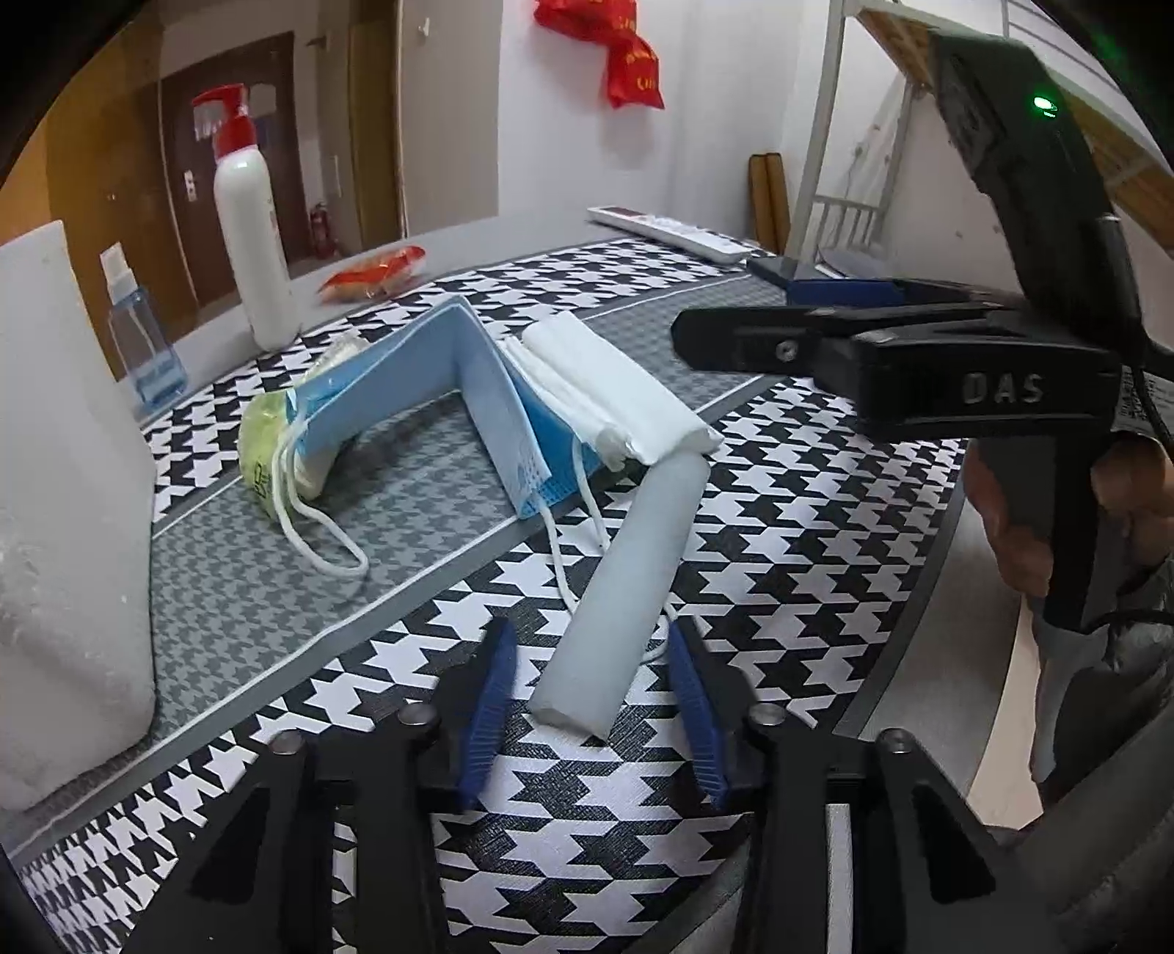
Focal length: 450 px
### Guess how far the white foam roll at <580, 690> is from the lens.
110 millimeters

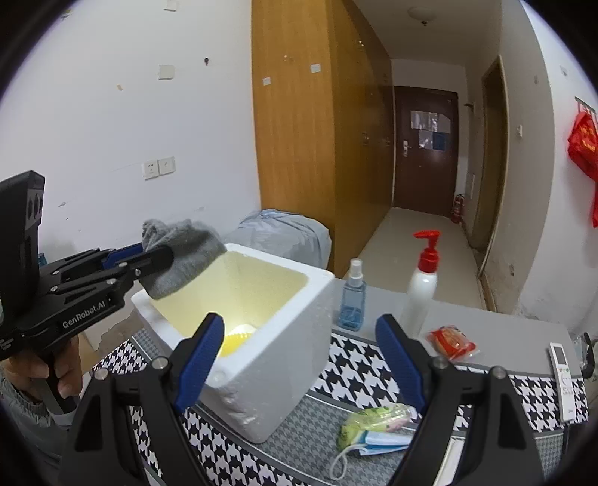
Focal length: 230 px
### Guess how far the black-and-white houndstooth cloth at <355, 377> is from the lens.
296 millimeters

